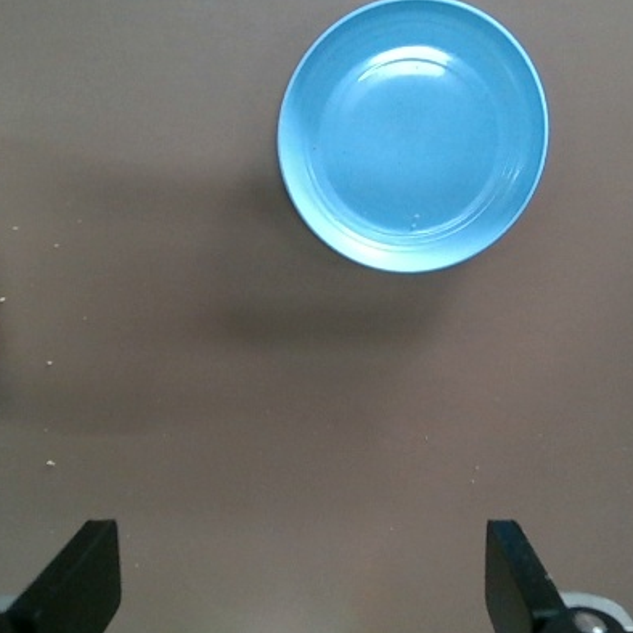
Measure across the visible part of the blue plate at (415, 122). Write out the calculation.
Physical span ≈ 19.7 cm
Edge pixels: (278, 133), (547, 133)
Span in pixels = 547 − 278 = 269 px
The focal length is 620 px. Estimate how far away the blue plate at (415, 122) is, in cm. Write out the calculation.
Depth = focal length × physical span ÷ span in pixels = 620 × 19.7 ÷ 269 = 45.4 cm
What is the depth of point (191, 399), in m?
0.546
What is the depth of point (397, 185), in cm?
48.5
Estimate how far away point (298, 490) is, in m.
0.586
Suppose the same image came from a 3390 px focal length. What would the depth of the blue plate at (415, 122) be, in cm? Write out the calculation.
Depth = focal length × physical span ÷ span in pixels = 3390 × 19.7 ÷ 269 = 248.3 cm
